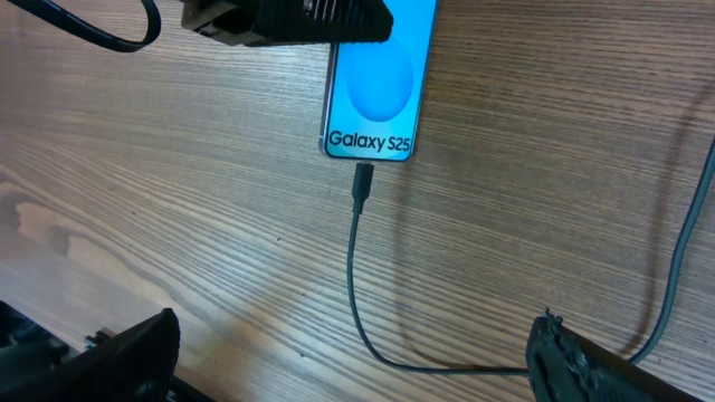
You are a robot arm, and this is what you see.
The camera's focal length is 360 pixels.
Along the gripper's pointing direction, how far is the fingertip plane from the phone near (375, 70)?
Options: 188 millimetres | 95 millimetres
188 millimetres

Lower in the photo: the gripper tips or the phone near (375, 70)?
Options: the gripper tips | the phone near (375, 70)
the gripper tips

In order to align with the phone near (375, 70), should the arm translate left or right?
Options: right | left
right

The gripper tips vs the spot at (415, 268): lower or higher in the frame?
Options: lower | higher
lower

